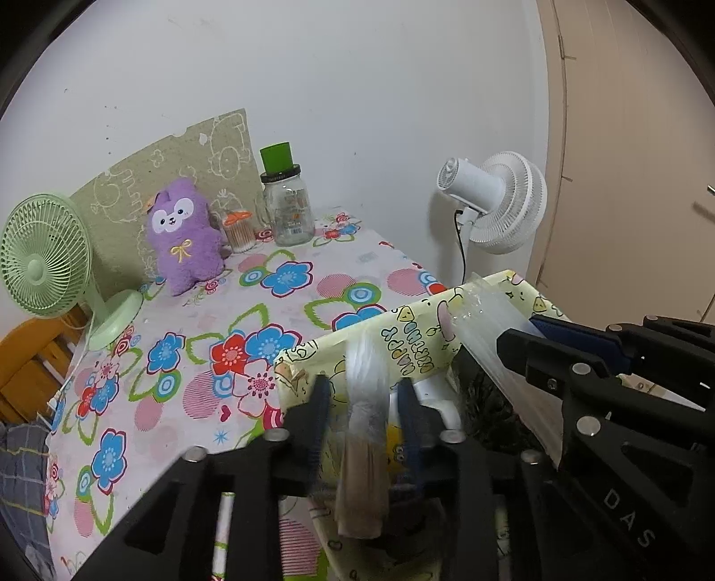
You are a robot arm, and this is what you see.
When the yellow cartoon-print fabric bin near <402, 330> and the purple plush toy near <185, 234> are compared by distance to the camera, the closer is the yellow cartoon-print fabric bin.
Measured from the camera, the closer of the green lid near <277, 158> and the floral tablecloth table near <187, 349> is the floral tablecloth table.
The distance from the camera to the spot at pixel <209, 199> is 19.1in.
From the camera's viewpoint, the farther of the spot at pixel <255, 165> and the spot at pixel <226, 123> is the spot at pixel <255, 165>.
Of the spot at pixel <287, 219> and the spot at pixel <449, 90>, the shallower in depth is the spot at pixel <287, 219>.
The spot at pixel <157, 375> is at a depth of 11.4in.
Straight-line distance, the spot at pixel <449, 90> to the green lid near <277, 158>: 21.3in.
